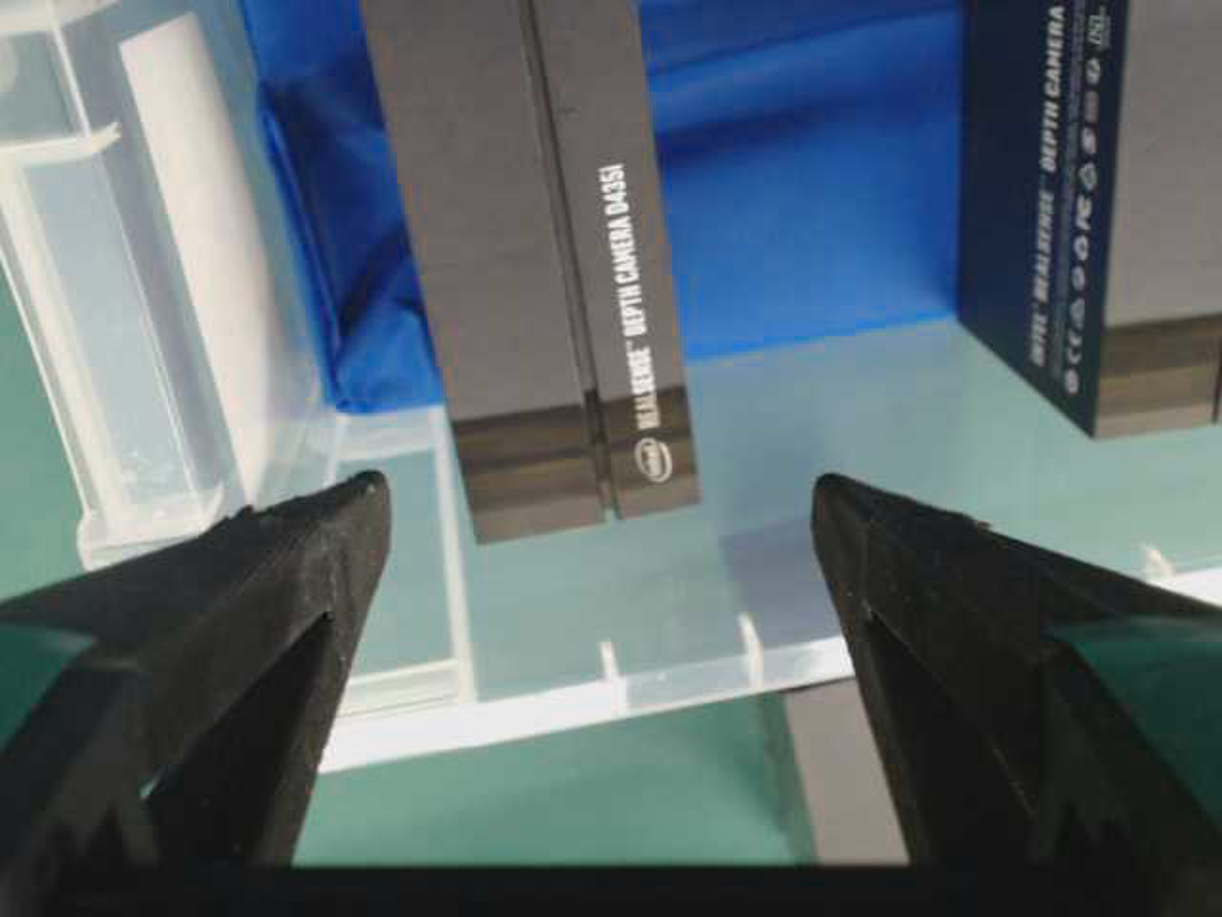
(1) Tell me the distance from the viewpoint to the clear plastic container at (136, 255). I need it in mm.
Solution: 211
